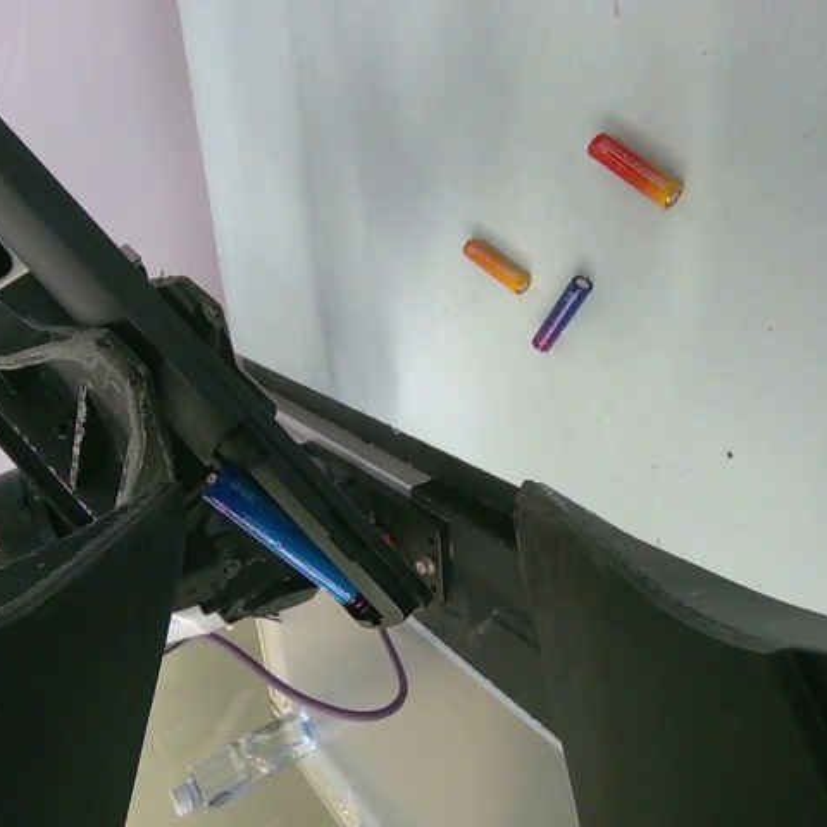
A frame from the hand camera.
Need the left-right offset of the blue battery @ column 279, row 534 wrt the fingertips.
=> Just about 1.6 cm to the left.
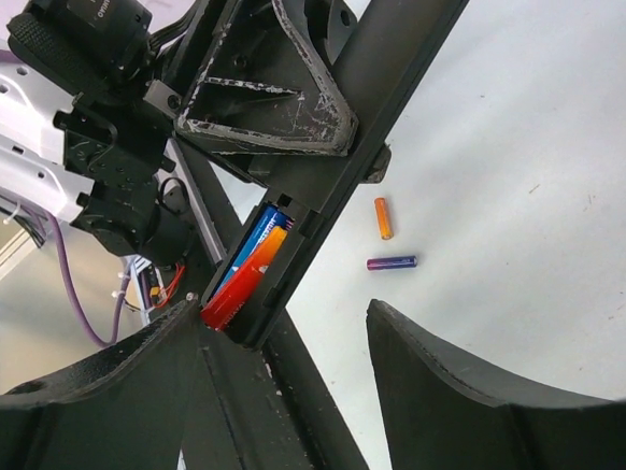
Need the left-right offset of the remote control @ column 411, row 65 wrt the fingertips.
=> Just about 4.2 cm to the right.
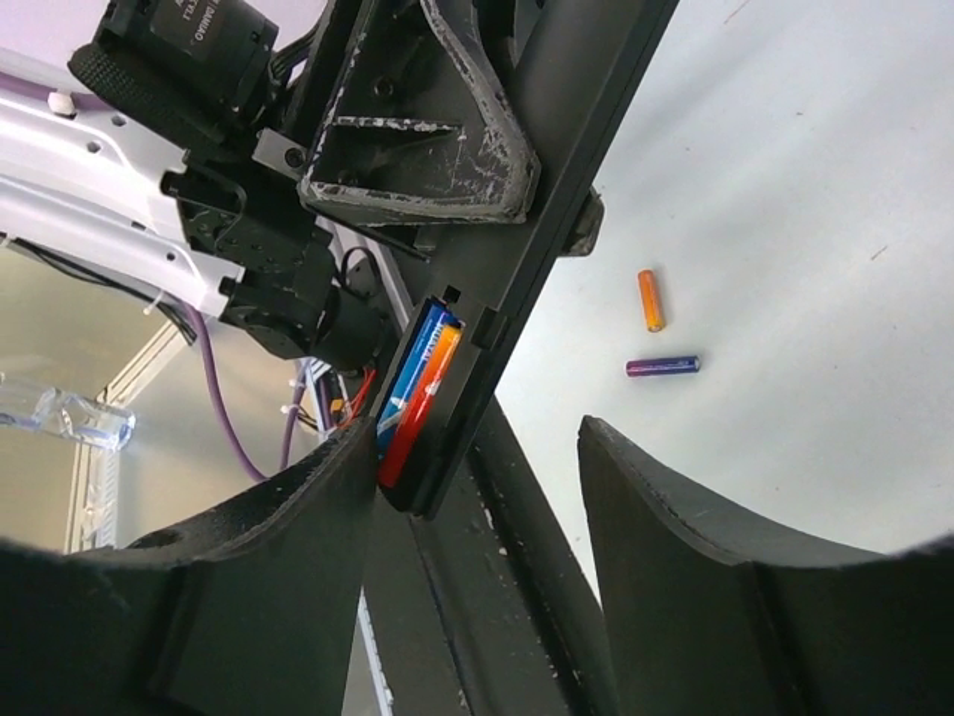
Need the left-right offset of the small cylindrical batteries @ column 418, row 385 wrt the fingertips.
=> Just about 1.5 cm to the left.
